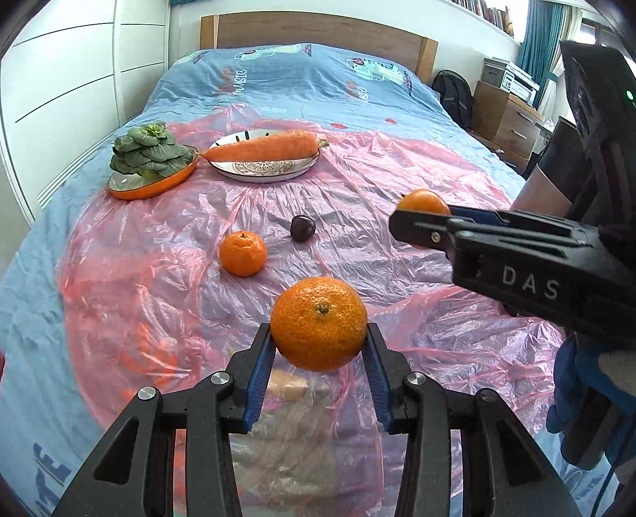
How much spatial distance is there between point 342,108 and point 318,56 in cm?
44.4

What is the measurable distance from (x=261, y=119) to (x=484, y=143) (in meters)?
1.64

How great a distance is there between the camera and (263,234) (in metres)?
0.27

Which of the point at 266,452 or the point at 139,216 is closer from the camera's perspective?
the point at 266,452

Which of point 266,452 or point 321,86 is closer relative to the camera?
point 266,452

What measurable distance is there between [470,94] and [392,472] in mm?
2094

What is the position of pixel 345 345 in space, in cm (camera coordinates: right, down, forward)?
(1.1, 3.5, 9.7)

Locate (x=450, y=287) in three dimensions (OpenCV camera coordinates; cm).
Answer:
(14.5, 3.1, 24.8)

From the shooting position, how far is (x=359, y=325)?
0.10 m

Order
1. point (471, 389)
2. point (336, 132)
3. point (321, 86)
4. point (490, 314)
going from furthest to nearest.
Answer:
point (321, 86)
point (336, 132)
point (490, 314)
point (471, 389)

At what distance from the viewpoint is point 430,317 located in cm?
22.3

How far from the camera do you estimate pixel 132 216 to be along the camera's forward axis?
0.26 meters

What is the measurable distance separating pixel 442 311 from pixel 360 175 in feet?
0.78

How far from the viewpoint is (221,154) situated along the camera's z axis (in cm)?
34.3

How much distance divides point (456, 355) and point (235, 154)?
15.26 inches

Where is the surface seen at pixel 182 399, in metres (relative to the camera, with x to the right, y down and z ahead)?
(-0.044, 0.045, 0.064)

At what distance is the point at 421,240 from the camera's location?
12.4cm

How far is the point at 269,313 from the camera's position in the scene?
0.677 feet

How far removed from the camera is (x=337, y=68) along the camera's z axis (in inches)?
35.01

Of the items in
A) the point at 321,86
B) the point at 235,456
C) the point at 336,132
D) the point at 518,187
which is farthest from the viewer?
the point at 321,86

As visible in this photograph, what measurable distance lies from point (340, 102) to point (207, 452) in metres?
0.98

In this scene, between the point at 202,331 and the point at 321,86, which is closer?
the point at 202,331

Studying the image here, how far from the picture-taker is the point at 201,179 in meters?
0.33
